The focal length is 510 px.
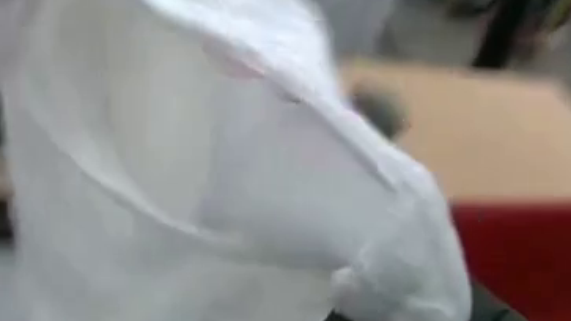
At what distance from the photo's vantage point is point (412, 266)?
7.5 cm

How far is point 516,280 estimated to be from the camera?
60.7 centimetres

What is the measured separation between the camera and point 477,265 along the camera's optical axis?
0.569 meters

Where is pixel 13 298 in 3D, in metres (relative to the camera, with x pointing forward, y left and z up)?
(0.590, 0.292, -0.150)

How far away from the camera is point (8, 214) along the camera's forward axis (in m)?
0.671

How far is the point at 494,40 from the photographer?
226.5 centimetres

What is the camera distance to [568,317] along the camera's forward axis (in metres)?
0.644

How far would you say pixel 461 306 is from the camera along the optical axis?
0.070 metres

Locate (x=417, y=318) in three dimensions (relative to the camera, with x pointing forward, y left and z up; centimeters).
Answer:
(6.8, -1.8, -2.2)

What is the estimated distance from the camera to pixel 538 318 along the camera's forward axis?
2.077 feet

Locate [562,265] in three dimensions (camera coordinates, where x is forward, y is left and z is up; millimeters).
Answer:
(608, -355, -134)

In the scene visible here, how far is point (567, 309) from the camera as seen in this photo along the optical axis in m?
0.655
